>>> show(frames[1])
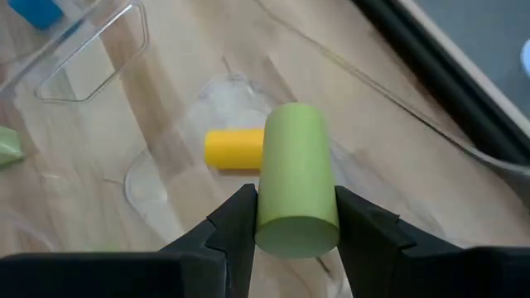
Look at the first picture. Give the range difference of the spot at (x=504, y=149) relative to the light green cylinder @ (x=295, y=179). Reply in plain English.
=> 10.8 cm more distance.
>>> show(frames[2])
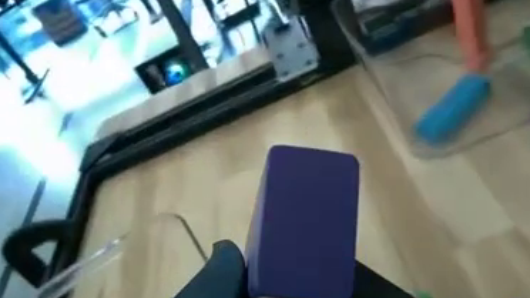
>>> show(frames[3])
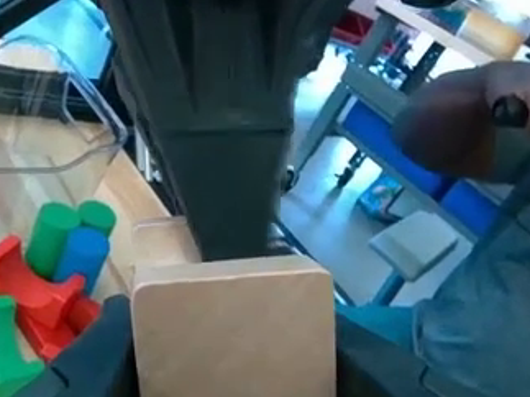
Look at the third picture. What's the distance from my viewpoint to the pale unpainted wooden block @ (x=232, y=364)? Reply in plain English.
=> It's roughly 7.9 cm from the lens.
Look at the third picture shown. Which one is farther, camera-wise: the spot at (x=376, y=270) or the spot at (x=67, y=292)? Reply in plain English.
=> The spot at (x=376, y=270) is further away.
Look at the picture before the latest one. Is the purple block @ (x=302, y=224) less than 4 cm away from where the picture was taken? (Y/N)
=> N
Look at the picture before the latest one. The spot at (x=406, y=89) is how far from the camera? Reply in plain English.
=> The spot at (x=406, y=89) sits about 48.9 cm away.
